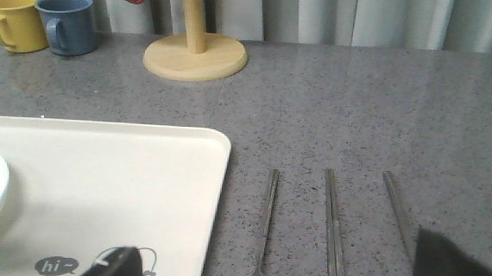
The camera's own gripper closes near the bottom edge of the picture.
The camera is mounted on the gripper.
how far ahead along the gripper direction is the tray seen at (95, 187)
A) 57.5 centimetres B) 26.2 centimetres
B) 26.2 centimetres
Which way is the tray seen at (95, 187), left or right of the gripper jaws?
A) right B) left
B) left
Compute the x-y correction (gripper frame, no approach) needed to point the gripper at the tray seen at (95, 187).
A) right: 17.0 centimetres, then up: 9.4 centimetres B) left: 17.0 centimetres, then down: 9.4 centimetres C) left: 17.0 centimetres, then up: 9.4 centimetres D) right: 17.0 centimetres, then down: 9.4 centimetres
B) left: 17.0 centimetres, then down: 9.4 centimetres
